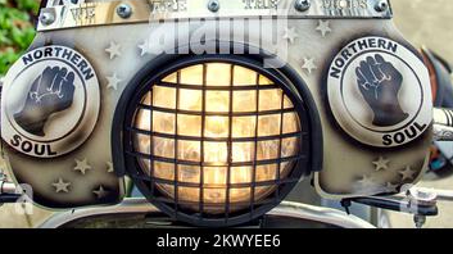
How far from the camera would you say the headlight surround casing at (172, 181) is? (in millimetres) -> 1059 millimetres
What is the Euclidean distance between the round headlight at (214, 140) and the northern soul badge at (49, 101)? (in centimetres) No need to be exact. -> 16 centimetres
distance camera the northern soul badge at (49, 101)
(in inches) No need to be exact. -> 42 inches
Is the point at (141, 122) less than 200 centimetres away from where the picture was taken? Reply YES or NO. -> YES
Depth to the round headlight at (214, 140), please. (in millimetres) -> 1044 millimetres
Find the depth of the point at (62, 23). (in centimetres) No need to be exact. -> 109 centimetres
